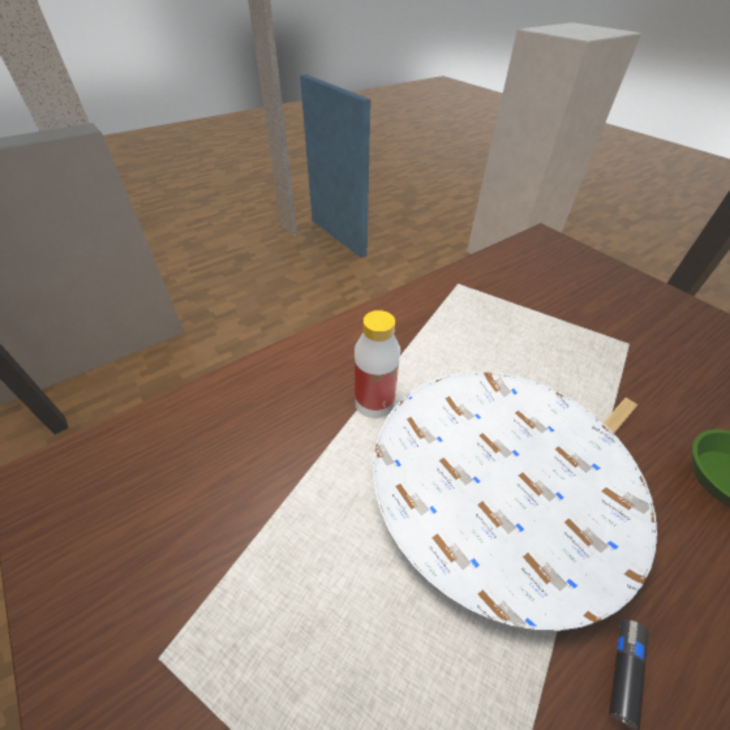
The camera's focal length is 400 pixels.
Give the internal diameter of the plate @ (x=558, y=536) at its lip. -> 26.0 cm
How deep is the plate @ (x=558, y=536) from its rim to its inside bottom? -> 1.8 cm
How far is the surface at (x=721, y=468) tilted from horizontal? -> 0 deg
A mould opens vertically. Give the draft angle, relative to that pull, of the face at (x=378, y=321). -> 90 deg
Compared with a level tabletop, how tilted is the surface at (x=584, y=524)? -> 0 deg
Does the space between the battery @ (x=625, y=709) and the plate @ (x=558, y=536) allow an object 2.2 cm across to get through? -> nope
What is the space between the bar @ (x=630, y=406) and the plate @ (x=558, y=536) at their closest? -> 1.5 cm
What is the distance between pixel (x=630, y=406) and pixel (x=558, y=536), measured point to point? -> 19.9 cm
